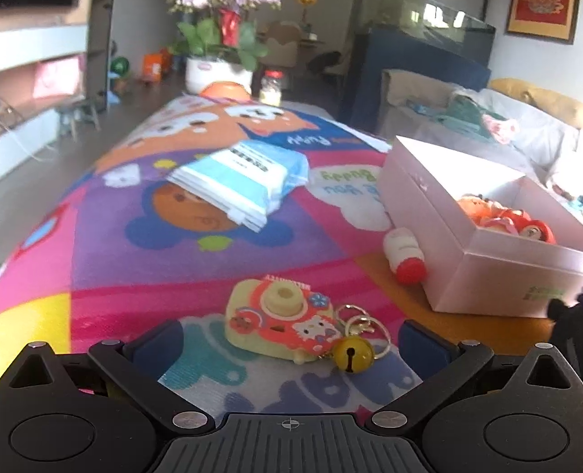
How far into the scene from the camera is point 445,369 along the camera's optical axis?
0.079 metres

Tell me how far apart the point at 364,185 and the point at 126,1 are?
3596 mm

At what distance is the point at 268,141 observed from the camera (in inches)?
16.39

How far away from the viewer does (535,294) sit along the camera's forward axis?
0.675ft

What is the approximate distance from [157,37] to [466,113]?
12.388 ft

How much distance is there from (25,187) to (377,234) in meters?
1.640

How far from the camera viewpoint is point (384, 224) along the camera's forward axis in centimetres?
31.2

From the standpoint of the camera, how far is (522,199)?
0.353 m

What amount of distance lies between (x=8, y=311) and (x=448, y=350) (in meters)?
0.218

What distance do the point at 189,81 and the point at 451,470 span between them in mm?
1292

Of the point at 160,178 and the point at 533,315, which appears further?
the point at 160,178

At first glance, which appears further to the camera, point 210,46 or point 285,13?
point 285,13

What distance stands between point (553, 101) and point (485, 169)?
5.113 feet

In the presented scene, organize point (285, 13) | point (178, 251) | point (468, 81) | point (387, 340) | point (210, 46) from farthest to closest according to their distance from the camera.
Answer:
1. point (285, 13)
2. point (468, 81)
3. point (210, 46)
4. point (178, 251)
5. point (387, 340)

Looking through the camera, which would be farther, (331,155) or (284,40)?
(284,40)

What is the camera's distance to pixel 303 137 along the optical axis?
455 mm

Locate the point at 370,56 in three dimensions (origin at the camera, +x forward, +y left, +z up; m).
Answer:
(1.936, -0.515, 1.173)

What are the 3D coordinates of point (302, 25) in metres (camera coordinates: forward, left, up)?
(3.751, -0.149, 2.729)

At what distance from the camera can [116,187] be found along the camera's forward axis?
0.878ft

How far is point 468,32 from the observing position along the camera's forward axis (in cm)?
200.6

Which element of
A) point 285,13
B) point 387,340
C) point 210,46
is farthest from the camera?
point 285,13

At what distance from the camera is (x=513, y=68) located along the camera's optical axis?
1.739m

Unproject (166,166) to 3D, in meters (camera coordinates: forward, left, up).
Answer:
(0.309, 0.121, 0.069)
